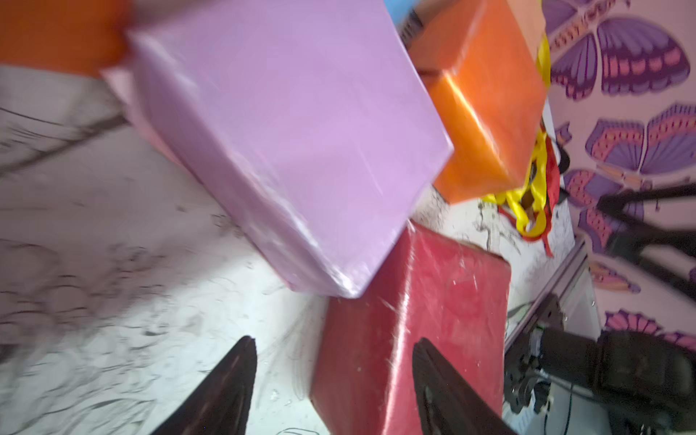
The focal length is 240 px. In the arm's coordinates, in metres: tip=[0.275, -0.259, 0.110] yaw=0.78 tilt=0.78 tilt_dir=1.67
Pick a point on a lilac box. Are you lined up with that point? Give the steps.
Lilac box: at (293, 131)
Going straight down, the gripper lands at: (266, 301)
Error right in the image ≈ -0.014 m, after correcting for the viewing angle (in raw pixels, the point is right of the landing spot)
Error up in the image ≈ 0.085 m
Image right, in the arm's axes = (cos(yaw), sin(yaw)) = (cos(0.78), sin(0.78)) = (0.711, 0.703)
Image up, in the arm's axes = (-sin(yaw), cos(yaw)) = (-0.703, 0.711)
Move = error right · image right + error up · image up = -0.014 · (0.711, 0.703) + 0.085 · (-0.703, 0.711) = (-0.070, 0.051) m
Goal = tip + move = (0.275, -0.259) + (-0.070, 0.051) = (0.205, -0.208) m
Distance to move = √((-0.070)² + 0.051²) = 0.087 m
Lined up (within 0.02 m)? 0.087 ≥ 0.02, so no
